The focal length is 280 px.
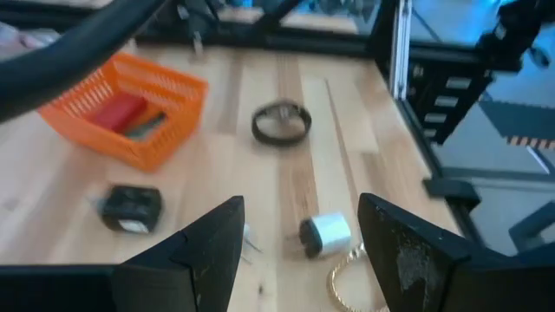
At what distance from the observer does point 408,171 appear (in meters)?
0.328

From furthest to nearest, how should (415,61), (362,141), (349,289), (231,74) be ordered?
(415,61) → (231,74) → (362,141) → (349,289)

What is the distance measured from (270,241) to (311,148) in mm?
130

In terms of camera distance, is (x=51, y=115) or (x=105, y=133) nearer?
(x=105, y=133)

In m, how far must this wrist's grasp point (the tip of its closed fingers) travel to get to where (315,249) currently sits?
0.134

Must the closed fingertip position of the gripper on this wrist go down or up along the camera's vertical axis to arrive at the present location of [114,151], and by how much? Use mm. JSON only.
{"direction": "up", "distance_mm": 27}

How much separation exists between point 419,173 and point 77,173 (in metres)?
0.368

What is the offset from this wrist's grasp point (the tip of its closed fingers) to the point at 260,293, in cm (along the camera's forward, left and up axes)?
(11.0, 2.5, -8.7)

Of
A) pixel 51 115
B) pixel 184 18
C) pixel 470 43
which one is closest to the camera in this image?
pixel 51 115

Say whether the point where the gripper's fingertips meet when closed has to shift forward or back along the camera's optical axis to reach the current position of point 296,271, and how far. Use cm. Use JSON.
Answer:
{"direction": "forward", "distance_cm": 12.5}

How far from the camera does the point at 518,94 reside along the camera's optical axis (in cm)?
215.7

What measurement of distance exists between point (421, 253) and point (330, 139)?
0.289 m

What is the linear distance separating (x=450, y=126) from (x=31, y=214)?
2.285 feet

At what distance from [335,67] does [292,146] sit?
0.215 m

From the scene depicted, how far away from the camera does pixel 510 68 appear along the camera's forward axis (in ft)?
1.696

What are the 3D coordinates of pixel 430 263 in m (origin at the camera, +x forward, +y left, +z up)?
(0.065, -0.035, -0.024)

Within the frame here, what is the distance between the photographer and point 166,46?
0.463 metres

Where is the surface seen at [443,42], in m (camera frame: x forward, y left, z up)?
(0.535, -0.316, 0.225)

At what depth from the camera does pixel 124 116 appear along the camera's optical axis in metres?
0.316

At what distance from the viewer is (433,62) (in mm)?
504

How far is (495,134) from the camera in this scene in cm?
182.9

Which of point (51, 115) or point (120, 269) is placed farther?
point (51, 115)

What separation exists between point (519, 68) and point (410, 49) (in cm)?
21.2

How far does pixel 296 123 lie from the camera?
0.363 meters

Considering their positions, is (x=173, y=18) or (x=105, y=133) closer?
(x=105, y=133)

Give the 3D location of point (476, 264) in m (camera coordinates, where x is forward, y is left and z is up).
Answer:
(0.056, -0.040, -0.022)

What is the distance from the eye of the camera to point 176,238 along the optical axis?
6.9 cm
